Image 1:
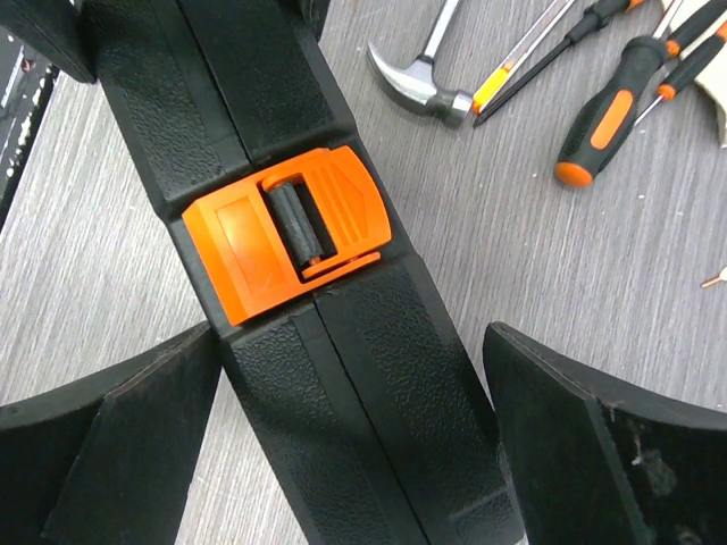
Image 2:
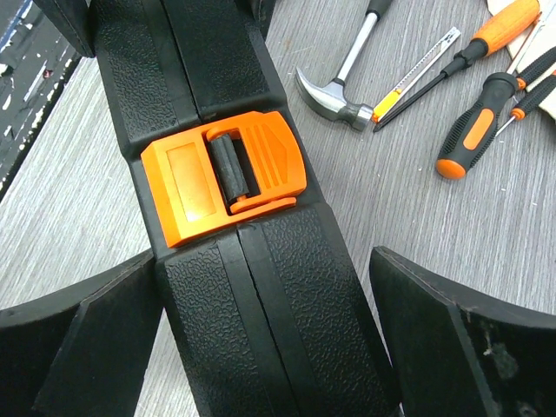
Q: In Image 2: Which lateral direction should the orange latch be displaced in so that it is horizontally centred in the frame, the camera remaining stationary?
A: right
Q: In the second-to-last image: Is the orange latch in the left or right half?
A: left
